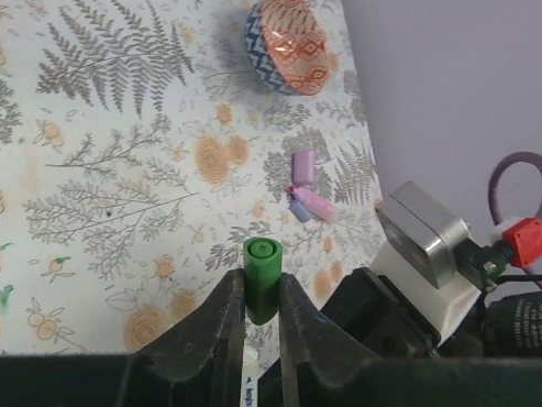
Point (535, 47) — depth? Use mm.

Close to 604 mm.

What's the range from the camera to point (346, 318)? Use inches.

I'd estimate 8.9 in.

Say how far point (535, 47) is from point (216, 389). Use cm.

70.0 cm or so.

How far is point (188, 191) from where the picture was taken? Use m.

I'd estimate 0.387 m.

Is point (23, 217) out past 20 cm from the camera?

yep

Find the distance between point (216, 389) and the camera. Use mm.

Approximately 62 mm.

